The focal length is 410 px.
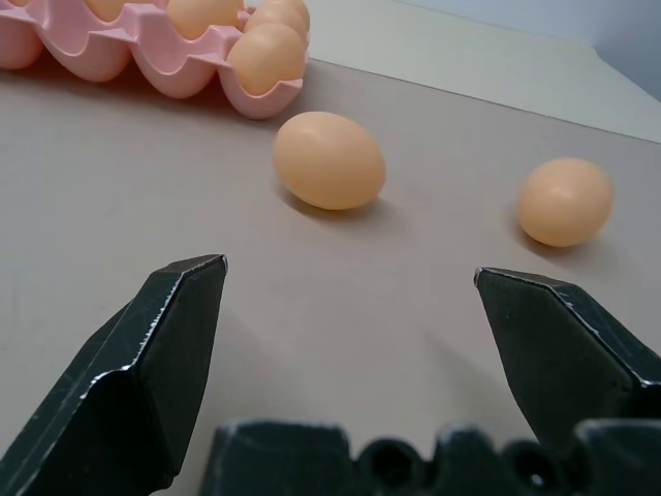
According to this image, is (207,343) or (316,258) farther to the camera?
(316,258)

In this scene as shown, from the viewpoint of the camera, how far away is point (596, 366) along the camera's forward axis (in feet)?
0.207

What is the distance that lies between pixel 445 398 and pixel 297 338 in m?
0.047

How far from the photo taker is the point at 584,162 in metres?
0.189

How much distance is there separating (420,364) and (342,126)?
0.101 metres

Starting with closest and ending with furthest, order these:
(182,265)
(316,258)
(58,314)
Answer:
1. (182,265)
2. (58,314)
3. (316,258)

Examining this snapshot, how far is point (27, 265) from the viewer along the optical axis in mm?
130

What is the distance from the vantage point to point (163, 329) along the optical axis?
0.063 metres

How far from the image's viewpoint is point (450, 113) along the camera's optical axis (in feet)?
1.027

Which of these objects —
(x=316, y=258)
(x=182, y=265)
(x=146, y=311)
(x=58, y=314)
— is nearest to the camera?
(x=146, y=311)

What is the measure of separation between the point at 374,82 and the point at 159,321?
315mm

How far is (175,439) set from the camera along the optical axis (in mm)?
65

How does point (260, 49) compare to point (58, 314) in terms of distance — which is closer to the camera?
point (58, 314)

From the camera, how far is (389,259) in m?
0.163

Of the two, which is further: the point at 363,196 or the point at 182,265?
the point at 363,196

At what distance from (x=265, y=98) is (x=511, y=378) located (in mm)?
182

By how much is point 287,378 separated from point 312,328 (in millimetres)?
20

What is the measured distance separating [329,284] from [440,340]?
4.2 cm

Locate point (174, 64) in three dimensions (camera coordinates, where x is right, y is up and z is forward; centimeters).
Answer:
(-7.8, 9.5, 20.9)

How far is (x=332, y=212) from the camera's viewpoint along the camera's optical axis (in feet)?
0.599

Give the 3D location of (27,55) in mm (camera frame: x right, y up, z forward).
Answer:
(-156, 101, 211)

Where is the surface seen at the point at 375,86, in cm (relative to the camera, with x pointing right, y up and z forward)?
(4.0, 13.0, 32.8)

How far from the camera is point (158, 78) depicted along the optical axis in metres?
0.204
